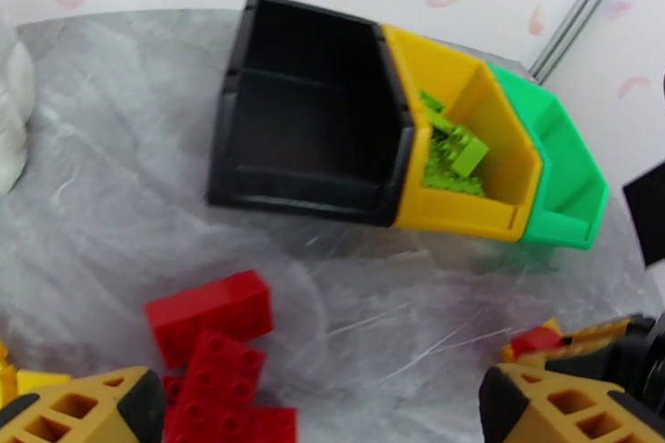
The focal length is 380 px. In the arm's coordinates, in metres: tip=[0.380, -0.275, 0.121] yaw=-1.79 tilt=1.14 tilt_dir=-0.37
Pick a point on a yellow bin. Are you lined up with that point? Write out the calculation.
Yellow bin: at (449, 74)
Going straight down, the gripper lands at: (268, 415)
Gap right in the image: about 0.148 m
Gap up in the image: about 0.294 m
Image right, in the arm's axes = (cos(yaw), sin(yaw)) = (cos(-1.79), sin(-1.79)) = (-0.217, -0.976)
Image up, in the arm's axes = (-sin(yaw), cos(yaw)) = (0.976, -0.217)
Move = gap right * image right + gap up * image up = 0.148 * (-0.217, -0.976) + 0.294 * (0.976, -0.217) = (0.255, -0.208) m
Target = tip + move = (0.380, -0.275) + (0.255, -0.208) = (0.635, -0.483) m
Length of the move = sqrt(0.255^2 + (-0.208)^2) = 0.329 m
Lined up (within 0.02 m)? 0.329 >= 0.02, so no
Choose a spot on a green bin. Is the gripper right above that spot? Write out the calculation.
Green bin: at (572, 194)
Going straight down, the gripper lands at: (268, 415)
Gap right in the image: about 0.302 m
Gap up in the image: about 0.195 m
Image right, in the arm's axes = (cos(yaw), sin(yaw)) = (cos(-1.79), sin(-1.79)) = (-0.217, -0.976)
Image up, in the arm's axes = (-sin(yaw), cos(yaw)) = (0.976, -0.217)
Move = gap right * image right + gap up * image up = 0.302 * (-0.217, -0.976) + 0.195 * (0.976, -0.217) = (0.125, -0.337) m
Target = tip + move = (0.380, -0.275) + (0.125, -0.337) = (0.505, -0.612) m
Length of the move = sqrt(0.125^2 + (-0.337)^2) = 0.359 m
Lined up (within 0.02 m)? 0.359 >= 0.02, so no
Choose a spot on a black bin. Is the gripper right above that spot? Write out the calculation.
Black bin: at (313, 124)
Going straight down, the gripper lands at: (268, 415)
Gap right in the image: about 0.025 m
Gap up in the image: about 0.227 m
Image right, in the arm's axes = (cos(yaw), sin(yaw)) = (cos(-1.79), sin(-1.79)) = (-0.217, -0.976)
Image up, in the arm's axes = (-sin(yaw), cos(yaw)) = (0.976, -0.217)
Move = gap right * image right + gap up * image up = 0.025 * (-0.217, -0.976) + 0.227 * (0.976, -0.217) = (0.216, -0.074) m
Target = tip + move = (0.380, -0.275) + (0.216, -0.074) = (0.596, -0.349) m
Length of the move = sqrt(0.216^2 + (-0.074)^2) = 0.228 m
Lined up (within 0.02 m)? 0.228 >= 0.02, so no
